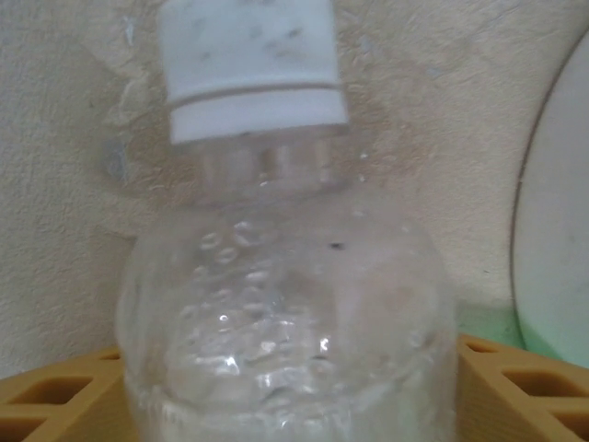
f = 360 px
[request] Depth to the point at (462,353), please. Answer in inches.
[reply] Looks like 3.0 inches.
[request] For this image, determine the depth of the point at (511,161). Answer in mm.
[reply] About 135 millimeters from the camera.
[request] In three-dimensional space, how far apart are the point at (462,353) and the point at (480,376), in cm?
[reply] About 1.0 centimeters.
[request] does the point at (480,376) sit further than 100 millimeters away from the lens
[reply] no
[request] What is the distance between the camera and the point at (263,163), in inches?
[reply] Somewhere near 3.0 inches.
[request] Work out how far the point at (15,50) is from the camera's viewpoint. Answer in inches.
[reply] The depth is 3.0 inches.
